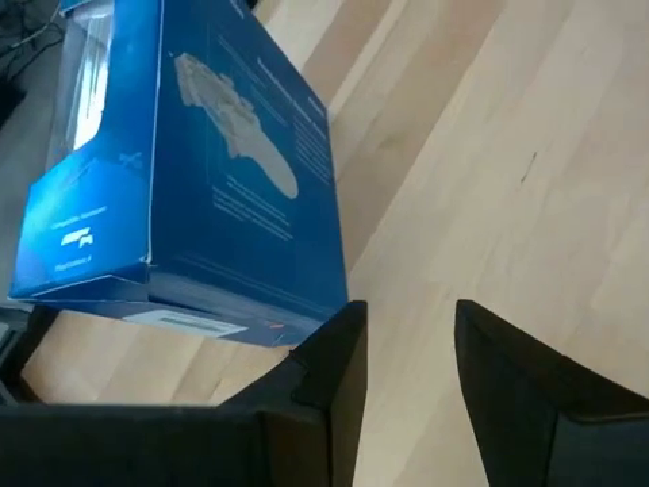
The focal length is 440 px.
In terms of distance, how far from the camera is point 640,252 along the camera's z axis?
0.229m

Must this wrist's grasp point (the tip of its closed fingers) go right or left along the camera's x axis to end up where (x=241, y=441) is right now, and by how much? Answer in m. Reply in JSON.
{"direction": "left", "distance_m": 0.028}

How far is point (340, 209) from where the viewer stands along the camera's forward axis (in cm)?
32.7

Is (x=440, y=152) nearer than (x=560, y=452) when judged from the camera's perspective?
No

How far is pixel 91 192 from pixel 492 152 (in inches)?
9.28

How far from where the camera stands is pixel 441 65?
1.077ft

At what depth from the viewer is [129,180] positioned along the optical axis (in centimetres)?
16.8

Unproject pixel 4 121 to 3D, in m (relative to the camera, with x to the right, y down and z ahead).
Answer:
(-1.923, -0.739, 2.834)

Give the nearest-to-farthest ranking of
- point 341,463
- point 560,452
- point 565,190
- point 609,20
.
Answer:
point 560,452 → point 341,463 → point 565,190 → point 609,20

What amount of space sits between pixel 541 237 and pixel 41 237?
0.832ft

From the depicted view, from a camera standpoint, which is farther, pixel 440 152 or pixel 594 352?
pixel 440 152

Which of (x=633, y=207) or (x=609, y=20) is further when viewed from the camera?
(x=609, y=20)

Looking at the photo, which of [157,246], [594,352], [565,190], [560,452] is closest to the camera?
[560,452]

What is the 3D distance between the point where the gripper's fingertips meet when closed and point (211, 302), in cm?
11.6

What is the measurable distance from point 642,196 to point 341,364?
0.251 m

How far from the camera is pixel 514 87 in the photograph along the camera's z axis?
296 millimetres

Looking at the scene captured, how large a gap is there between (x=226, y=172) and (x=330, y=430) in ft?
0.539

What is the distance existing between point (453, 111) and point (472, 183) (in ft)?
0.199

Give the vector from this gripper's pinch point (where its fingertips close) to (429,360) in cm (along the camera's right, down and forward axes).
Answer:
(4.3, 5.1, 15.5)

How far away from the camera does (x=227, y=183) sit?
0.208 metres

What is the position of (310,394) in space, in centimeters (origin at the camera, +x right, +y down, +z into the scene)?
(-0.2, 2.1, 6.2)

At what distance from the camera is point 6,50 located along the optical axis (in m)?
2.966

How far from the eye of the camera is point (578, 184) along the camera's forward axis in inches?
10.07

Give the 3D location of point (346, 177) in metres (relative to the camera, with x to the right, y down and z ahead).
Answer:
(0.018, -0.050, 0.334)

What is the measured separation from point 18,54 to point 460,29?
11.441 ft

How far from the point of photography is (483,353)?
0.080 metres

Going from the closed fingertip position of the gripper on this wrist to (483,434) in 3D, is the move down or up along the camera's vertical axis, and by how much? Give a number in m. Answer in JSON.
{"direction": "down", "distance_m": 0.017}
